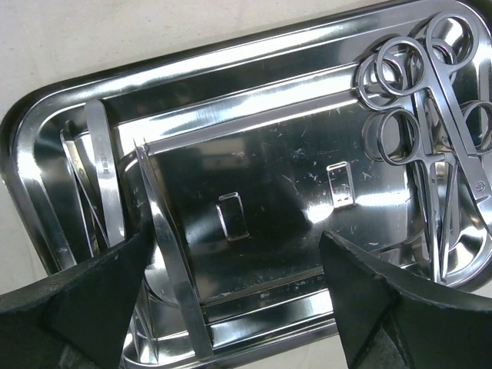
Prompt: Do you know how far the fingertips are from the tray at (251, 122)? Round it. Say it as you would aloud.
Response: Six centimetres

